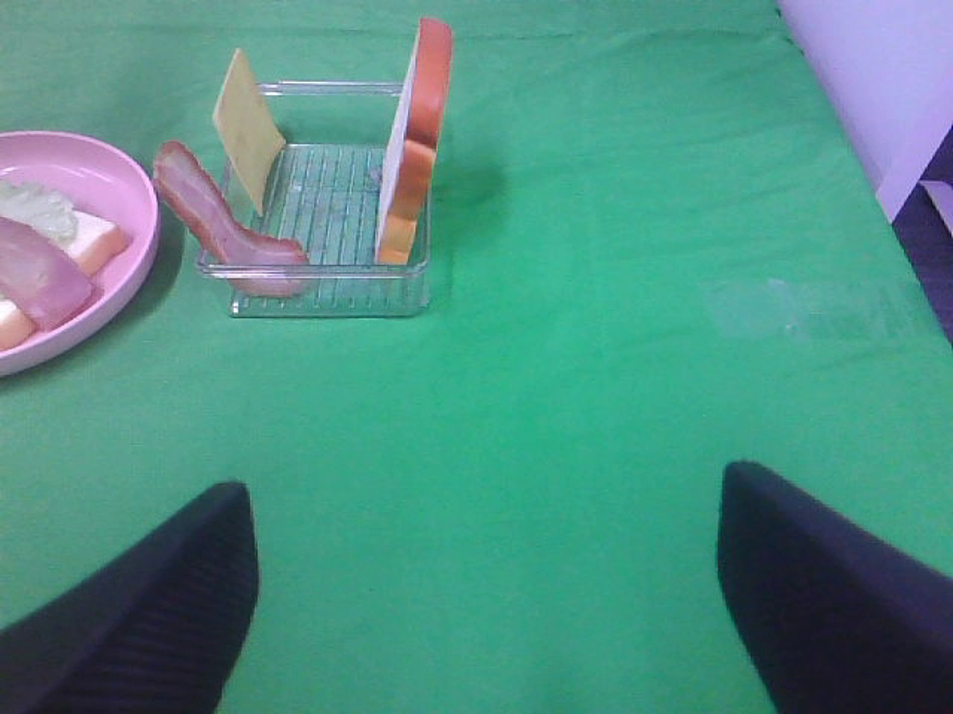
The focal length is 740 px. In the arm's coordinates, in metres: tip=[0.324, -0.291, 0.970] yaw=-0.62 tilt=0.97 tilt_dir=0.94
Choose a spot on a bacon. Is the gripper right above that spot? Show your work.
Bacon: pixel (40, 278)
Going straight down, the gripper lands: below the image
Offset right in the image ≈ -0.242 m
Offset up in the image ≈ 0.232 m
Image right, in the arm's axes = (cos(yaw), sin(yaw)) = (cos(-0.62), sin(-0.62)) = (0.814, -0.581)
Image up, in the arm's axes = (-sin(yaw), cos(yaw)) = (0.581, 0.814)
Move = offset right × image right + offset up × image up = -0.242 × (0.814, -0.581) + 0.232 × (0.581, 0.814) = (-0.062, 0.329) m
Goal = tip + move = (0.324, -0.291) + (-0.062, 0.329) = (0.262, 0.038) m
Distance to move = √((-0.062)² + 0.329²) = 0.335 m
Lined up (within 0.02 m)? 0.335 ≥ 0.02, so no
